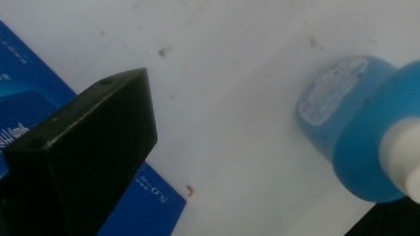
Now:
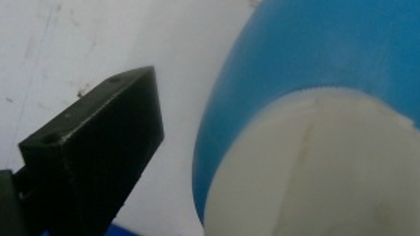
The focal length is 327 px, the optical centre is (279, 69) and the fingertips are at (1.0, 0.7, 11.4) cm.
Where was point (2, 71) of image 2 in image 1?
[107, 10]
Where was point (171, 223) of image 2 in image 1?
[185, 172]
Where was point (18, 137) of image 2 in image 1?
[94, 65]
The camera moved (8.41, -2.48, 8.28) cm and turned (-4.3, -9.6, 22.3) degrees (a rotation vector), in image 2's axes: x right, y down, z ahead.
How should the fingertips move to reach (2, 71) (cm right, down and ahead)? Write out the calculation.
Match in image 1: (107, 10)
Lens distortion: small
Corrected for the turn = (107, 10) rotated by (4.3, 9.6, -22.3) degrees = (156, 46)
Disparity in x = 156 − 2 = 154 px
Pixels from centre = 156 − 279 = -123 px
Depth = (focal length × move right − pixels from centre × move ahead) / disparity = (327 × 8.41 − (-123) × 8.28) / 154 = (2750.07 − (-1018.44)) / 154 = 3768.51 / 154 = 24.5 cm
Right of the camera ≈ -21.0 cm
Down from the camera ≈ 0.1 cm
From the fingertips = (right, down, depth) − fingertips = (-21.0, 0.1, 24.5) − (1.0, 0.7, 11.4) = (-22.0, -0.6, 13.1) cm
Is that point where the fingertips would close? no
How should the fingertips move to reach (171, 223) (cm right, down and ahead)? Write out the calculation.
Match in image 1: (185, 172)
Lens distortion: small
Corrected for the turn = (185, 172) rotated by (4.3, 9.6, -22.3) degrees = (281, 160)
Disparity in x = 281 − 171 = 110 px
Pixels from centre = 281 − 279 = 2 px
Depth = (focal length × move right − pixels from centre × move ahead) / disparity = (327 × 8.41 − 2 × 8.28) / 110 = (2750.07 − 16.56) / 110 = 2733.51 / 110 = 24.9 cm
Right of the camera = (x − centre x) × depth / focal length = (171 − 279) × 24.9 / 327 = -8.2 cm
Down from the camera = (y − centre y) × depth / focal length = (223 − 69) × 24.9 / 327 = 11.7 cm
From the fingertips = (right, down, depth) − fingertips = (-8.2, 11.7, 24.9) − (1.0, 0.7, 11.4) = (-9.2, 11.0, 13.5) cm
Is that point where the fingertips would close? no
